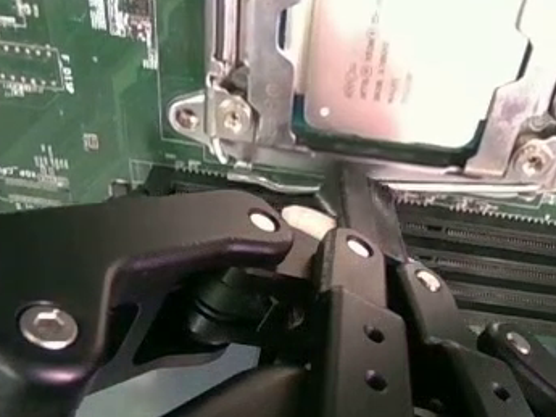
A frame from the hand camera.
Question: Pixel (540, 168) is how far from pixel (240, 295)? I need it in centimeters.
Answer: 8.1 cm

Question: What is the true 3D distance from pixel (224, 111) to pixel (42, 372)? I need it in centimeters.
Answer: 9.4 cm

Question: How far is pixel (319, 268) from pixel (65, 393)? I need it in centimeters.
Answer: 5.4 cm

Question: Depth reading at pixel (448, 44)? I need it in centimeters.
Answer: 13.0 cm

Question: For pixel (42, 372) and pixel (540, 168), whose distance to the camera is larger?
Answer: pixel (540, 168)

Question: Now determine: pixel (224, 111) or pixel (65, 393), which is farther from the camera?
Answer: pixel (224, 111)

